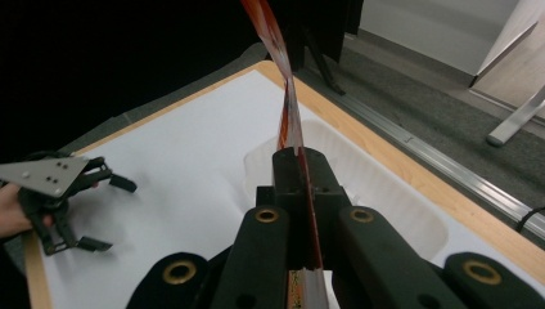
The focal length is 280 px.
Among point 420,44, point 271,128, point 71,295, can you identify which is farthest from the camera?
point 420,44

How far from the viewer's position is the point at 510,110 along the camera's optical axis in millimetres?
1415

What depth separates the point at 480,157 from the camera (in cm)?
126.4

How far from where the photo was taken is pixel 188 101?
0.622 m

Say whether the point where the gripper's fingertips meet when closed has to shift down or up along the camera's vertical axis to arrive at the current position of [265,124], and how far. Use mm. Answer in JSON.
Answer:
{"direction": "up", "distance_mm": 64}

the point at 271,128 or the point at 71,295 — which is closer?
the point at 71,295

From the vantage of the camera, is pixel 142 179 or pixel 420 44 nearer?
pixel 142 179

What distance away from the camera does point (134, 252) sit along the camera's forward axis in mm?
401

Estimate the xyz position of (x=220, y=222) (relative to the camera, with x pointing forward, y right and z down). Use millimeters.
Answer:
(420, -78, 102)

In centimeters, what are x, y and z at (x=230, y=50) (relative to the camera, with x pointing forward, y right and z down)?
(142.3, -21.0, -52.6)

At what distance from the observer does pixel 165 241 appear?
1.338 ft

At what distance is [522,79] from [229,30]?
5.326ft

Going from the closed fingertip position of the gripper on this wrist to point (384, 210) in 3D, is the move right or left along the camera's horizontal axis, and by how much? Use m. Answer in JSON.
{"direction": "right", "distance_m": 0.145}

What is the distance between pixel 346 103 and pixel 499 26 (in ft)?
2.518

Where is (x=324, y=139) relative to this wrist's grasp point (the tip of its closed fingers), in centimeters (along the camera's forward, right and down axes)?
(30.9, 7.0, -2.8)

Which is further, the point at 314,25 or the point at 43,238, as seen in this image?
the point at 314,25

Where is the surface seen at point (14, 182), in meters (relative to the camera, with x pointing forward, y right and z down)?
(0.309, -0.287, 0.031)

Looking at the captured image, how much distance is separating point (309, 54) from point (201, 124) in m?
1.462

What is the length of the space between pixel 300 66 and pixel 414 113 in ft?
2.377

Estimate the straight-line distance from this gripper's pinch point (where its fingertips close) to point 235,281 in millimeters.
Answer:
66

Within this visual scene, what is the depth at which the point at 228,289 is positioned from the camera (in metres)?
0.049

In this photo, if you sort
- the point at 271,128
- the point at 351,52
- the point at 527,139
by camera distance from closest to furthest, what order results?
the point at 271,128, the point at 527,139, the point at 351,52

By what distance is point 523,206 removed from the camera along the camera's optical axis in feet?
3.622

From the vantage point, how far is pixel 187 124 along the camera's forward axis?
1.826 ft

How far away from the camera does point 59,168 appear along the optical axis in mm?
340

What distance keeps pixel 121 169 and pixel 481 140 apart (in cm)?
151.1

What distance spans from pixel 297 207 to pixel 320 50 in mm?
1635
